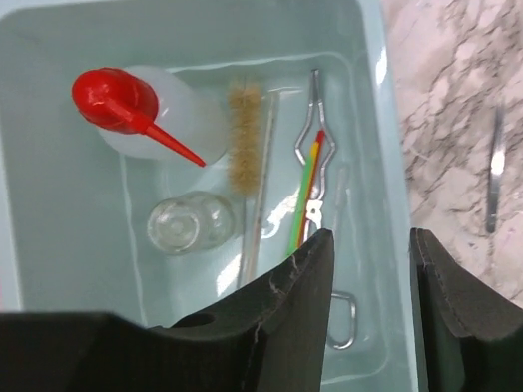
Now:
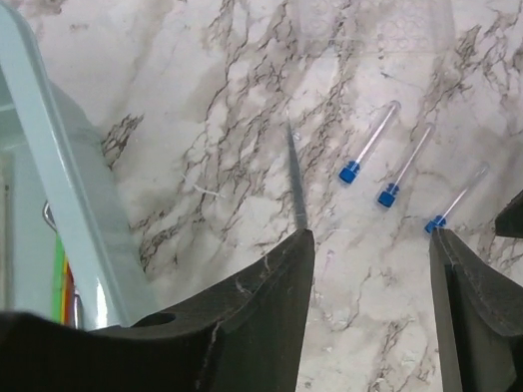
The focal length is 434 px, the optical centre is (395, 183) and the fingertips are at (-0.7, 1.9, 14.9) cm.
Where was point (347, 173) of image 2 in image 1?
out of view
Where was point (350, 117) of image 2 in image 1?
out of view
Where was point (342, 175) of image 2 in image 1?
out of view
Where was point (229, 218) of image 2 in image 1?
[433, 182]
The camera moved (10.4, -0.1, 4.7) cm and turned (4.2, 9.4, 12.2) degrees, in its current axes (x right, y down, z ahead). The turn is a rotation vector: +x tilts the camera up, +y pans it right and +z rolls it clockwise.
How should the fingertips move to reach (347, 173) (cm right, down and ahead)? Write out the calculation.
Same point in image 1: out of view, so can't triangulate
Depth by eye ~ 35.6 cm
Right of the camera = (x - centre x) * depth / focal length = (347 - 395) * 35.6 / 434 = -3.9 cm
Down from the camera = (y - centre y) * depth / focal length = (173 - 183) * 35.6 / 434 = -0.8 cm
Offset = (right, down, depth) - fingertips = (-3.9, -0.8, 35.6) - (-0.7, 1.9, 14.9) = (-3.2, -2.7, 20.7) cm
If I closed now, would that point be between the fingertips? no
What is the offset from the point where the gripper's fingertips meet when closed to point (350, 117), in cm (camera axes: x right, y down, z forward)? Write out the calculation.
Same point in image 1: out of view, so can't triangulate
Depth by eye ~ 37.3 cm
Right of the camera = (x - centre x) * depth / focal length = (350 - 395) * 37.3 / 434 = -3.9 cm
Down from the camera = (y - centre y) * depth / focal length = (117 - 183) * 37.3 / 434 = -5.7 cm
Offset = (right, down, depth) - fingertips = (-3.9, -5.7, 37.3) - (-0.7, 1.9, 14.9) = (-3.2, -7.6, 22.4) cm
If I closed now, would that point be between the fingertips? no
